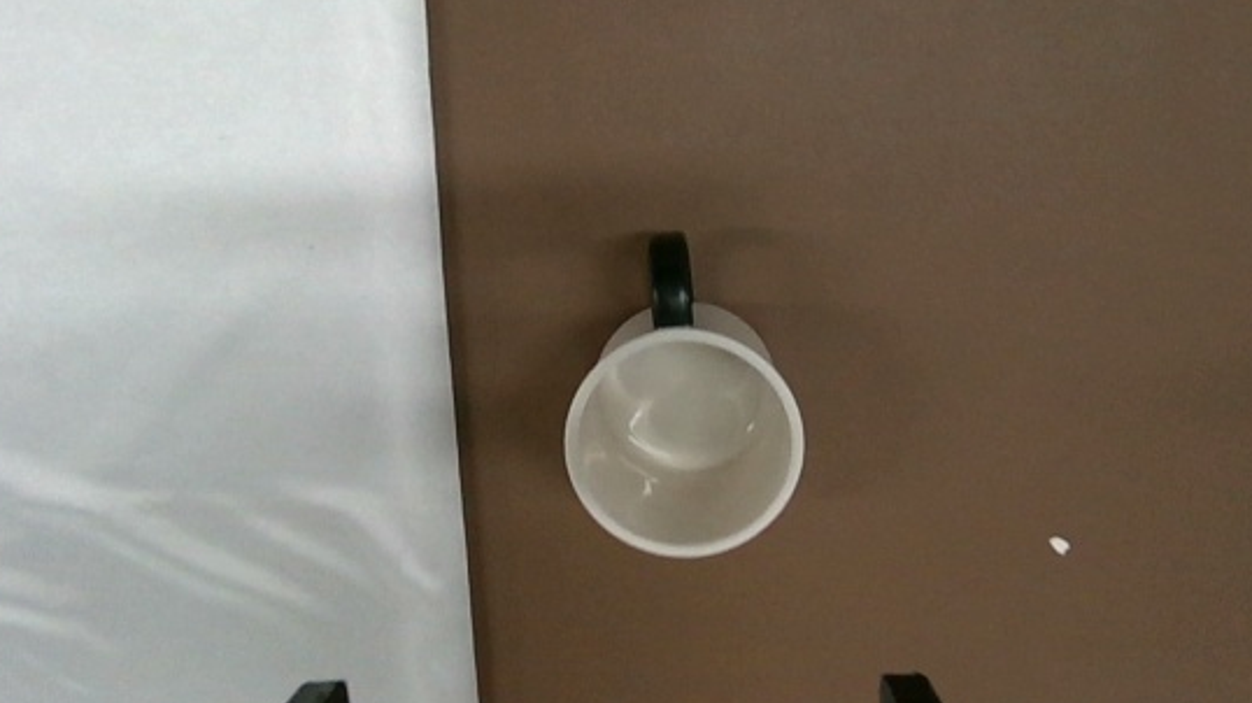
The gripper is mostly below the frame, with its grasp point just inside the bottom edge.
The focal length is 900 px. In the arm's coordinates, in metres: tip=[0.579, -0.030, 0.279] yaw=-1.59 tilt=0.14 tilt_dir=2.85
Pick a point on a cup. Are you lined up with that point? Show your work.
Cup: at (685, 443)
Where the gripper would land: (671, 347)
Error right in the picture ~ 0.006 m
Error up in the picture ~ -0.049 m
Picture right, in the arm's axes = (cos(yaw), sin(yaw)) = (cos(-1.59), sin(-1.59)) = (-0.019, -1.000)
Picture up, in the arm's axes = (-sin(yaw), cos(yaw)) = (1.000, -0.019)
Move = error right * picture right + error up * picture up = 0.006 * (-0.019, -1.000) + (-0.049) * (1.000, -0.019) = (-0.049, -0.005) m
Target = tip + move = (0.579, -0.030) + (-0.049, -0.005) = (0.530, -0.035) m
Length of the move = sqrt((-0.049)**2 + (-0.005)**2) = 0.049 m
Lined up (within 0.02 m)? 0.049 >= 0.02, so no
